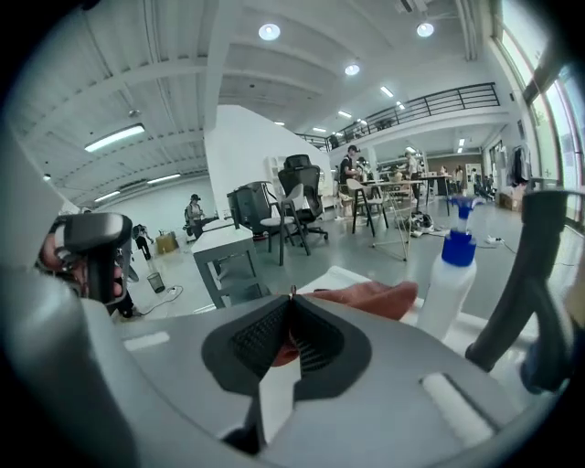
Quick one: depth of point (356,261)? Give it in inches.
45.8
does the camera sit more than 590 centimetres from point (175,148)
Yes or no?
no
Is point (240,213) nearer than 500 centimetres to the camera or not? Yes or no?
yes
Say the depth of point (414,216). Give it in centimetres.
155.3
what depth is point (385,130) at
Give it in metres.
3.856
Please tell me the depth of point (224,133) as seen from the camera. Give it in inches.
105.8
